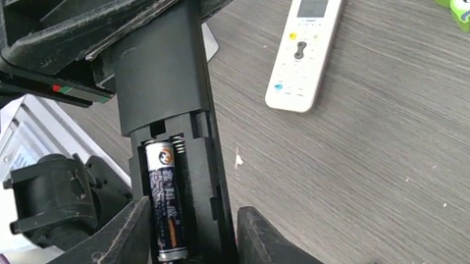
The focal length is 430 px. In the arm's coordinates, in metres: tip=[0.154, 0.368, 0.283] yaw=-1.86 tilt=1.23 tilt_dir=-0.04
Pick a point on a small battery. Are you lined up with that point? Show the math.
Small battery: pixel (168, 217)
Going straight down, the gripper lands at: (191, 213)
Offset right in the picture ≈ -0.004 m
Offset up in the picture ≈ -0.002 m
Picture right, in the arm's axes = (cos(yaw), sin(yaw)) = (cos(-1.86), sin(-1.86)) = (-0.285, -0.958)
Picture up, in the arm's axes = (-sin(yaw), cos(yaw)) = (0.958, -0.285)
Move = offset right · picture right + offset up · picture up = -0.004 · (-0.285, -0.958) + (-0.002) · (0.958, -0.285) = (-0.001, 0.004) m
Goal = tip + move = (0.154, 0.368) + (-0.001, 0.004) = (0.153, 0.372) m
Distance to move = √((-0.001)² + 0.004²) = 0.004 m
Lined up (within 0.02 m)? 0.004 < 0.02, so yes
